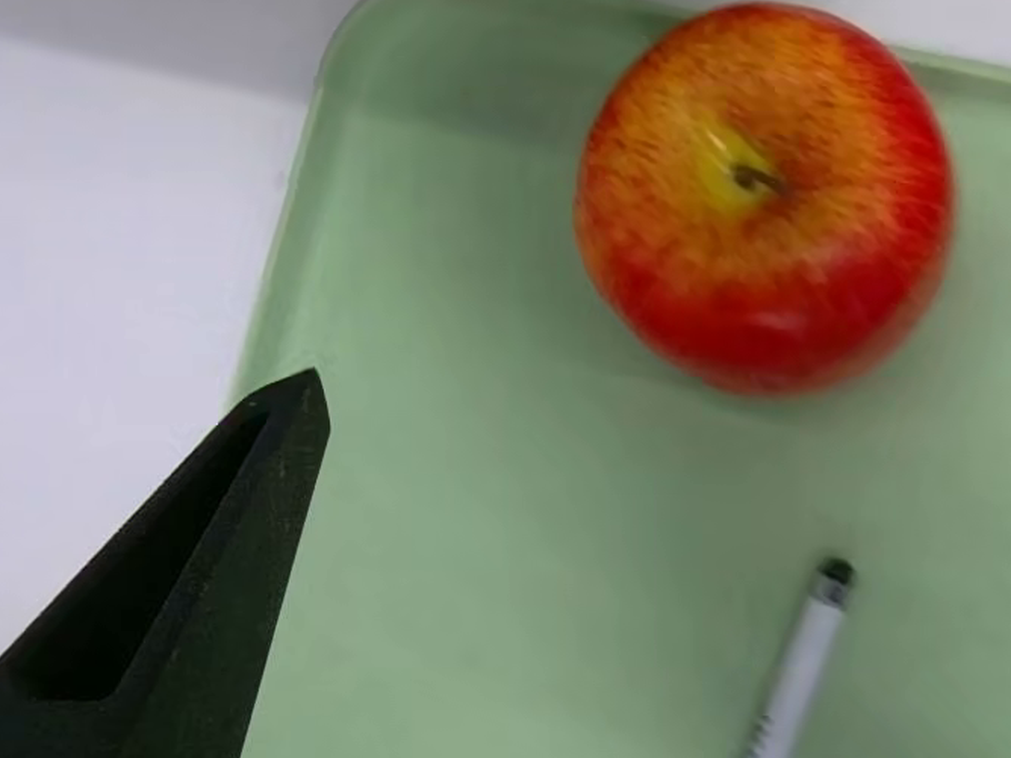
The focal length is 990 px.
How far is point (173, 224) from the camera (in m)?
0.314
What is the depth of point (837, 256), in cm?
18.4
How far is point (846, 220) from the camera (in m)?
0.184
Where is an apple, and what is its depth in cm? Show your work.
Pixel: (763, 215)
Edges: (634, 64), (904, 334)
Apparent size = √((904 − 634)² + (334 − 64)²) = 382 px
Physical size ≈ 7.9 cm
Depth = focal length × physical size ÷ apparent size = 990 × 7.9 ÷ 382 = 20.5 cm
